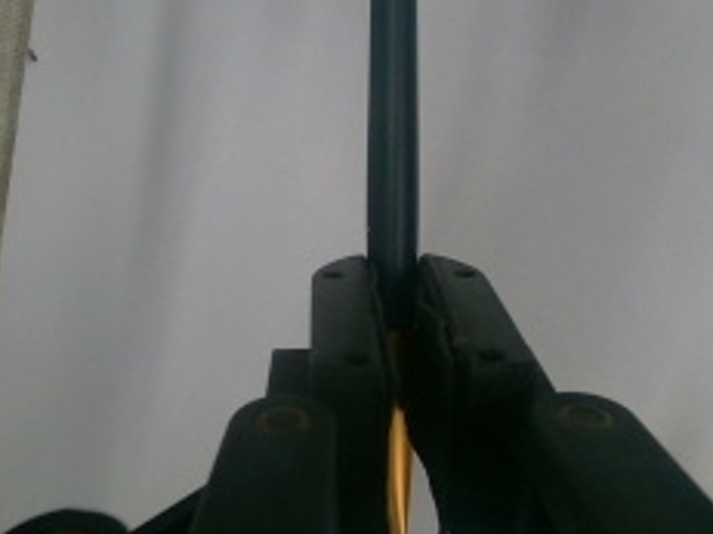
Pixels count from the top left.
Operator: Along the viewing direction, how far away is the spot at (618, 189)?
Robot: 21.1 cm
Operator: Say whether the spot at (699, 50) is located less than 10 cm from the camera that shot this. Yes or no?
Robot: no
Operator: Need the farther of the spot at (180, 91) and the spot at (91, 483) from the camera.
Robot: the spot at (91, 483)
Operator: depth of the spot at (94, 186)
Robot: 20.0 cm
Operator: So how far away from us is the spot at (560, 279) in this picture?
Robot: 21.7 cm
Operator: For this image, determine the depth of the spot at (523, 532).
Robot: 7.5 cm
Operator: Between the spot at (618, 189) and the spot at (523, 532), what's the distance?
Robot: 15.9 cm
